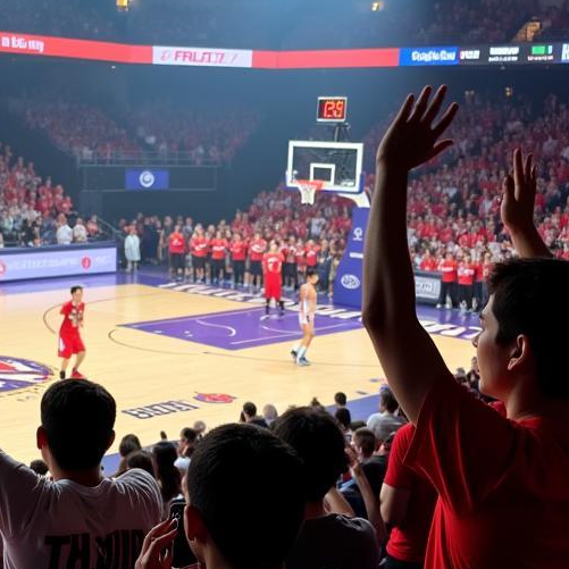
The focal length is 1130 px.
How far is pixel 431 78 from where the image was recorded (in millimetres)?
36847

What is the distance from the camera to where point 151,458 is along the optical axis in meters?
7.19

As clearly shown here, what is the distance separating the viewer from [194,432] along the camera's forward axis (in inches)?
391

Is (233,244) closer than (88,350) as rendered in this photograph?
No

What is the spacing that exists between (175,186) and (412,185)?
25.3 feet

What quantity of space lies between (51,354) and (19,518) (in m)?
16.9

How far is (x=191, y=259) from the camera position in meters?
31.1

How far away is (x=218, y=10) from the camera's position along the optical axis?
129ft

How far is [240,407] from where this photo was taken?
54.4ft

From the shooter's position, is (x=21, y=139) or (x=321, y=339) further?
(x=21, y=139)

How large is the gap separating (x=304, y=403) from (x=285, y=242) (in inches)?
519

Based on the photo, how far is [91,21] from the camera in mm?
36046

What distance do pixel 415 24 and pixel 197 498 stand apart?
34.1 metres

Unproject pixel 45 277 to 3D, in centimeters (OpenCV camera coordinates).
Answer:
(-629, -18, 2944)

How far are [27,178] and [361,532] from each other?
2951 cm

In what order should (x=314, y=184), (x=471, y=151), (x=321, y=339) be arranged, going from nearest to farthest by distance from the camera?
(x=321, y=339) → (x=314, y=184) → (x=471, y=151)

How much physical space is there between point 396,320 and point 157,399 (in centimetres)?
1476

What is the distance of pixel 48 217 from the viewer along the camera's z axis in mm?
31345

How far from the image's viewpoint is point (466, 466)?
7.55ft

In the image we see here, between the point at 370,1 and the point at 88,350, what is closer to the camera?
the point at 88,350

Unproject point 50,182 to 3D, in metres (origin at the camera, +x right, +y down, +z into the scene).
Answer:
(-7.05, -3.08, 33.70)

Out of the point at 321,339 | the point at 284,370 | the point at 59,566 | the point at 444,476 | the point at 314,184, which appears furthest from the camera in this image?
the point at 314,184

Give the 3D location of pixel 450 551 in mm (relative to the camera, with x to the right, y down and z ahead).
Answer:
(361, 584, 2493)
